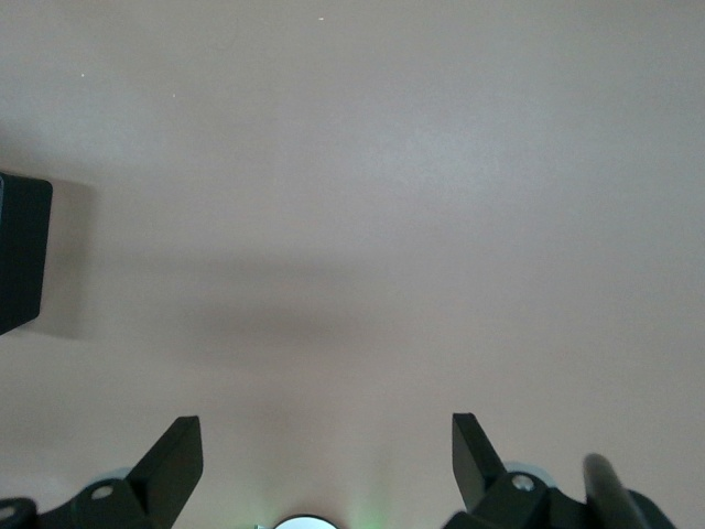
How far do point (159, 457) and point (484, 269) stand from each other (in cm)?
58.3

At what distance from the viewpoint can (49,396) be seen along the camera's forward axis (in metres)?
0.703

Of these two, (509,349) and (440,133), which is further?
(509,349)

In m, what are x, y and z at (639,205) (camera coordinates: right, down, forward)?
(0.418, -0.089, 0.622)

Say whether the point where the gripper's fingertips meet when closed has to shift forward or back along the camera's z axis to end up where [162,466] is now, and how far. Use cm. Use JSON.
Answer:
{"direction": "back", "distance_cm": 4.5}

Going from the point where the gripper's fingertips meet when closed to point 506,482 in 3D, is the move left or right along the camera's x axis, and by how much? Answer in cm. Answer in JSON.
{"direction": "right", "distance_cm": 4.9}

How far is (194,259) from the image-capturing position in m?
0.659

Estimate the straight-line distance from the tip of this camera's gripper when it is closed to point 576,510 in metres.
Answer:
0.090

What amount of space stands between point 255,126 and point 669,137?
0.599 meters

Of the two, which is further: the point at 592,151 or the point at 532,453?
the point at 532,453

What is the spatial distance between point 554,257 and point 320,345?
1.255 feet

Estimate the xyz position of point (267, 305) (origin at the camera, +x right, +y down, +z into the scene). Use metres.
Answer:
(-0.138, 0.062, 0.666)

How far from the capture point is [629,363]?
65.7 centimetres

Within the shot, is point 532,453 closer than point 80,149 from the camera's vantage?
No

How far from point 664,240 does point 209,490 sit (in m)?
0.827

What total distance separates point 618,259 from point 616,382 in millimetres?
196

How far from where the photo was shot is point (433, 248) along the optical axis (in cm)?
64.3

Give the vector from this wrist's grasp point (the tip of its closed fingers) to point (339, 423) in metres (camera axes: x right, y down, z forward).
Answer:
(-0.014, 0.196, 0.527)

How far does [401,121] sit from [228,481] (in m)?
0.644

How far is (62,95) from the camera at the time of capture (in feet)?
2.066

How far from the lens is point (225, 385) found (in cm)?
68.8

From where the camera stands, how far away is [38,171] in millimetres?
647

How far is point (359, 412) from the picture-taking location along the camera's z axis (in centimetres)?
68.6

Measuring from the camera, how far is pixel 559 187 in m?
0.622

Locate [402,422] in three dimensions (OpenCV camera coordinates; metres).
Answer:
(0.076, 0.252, 0.686)
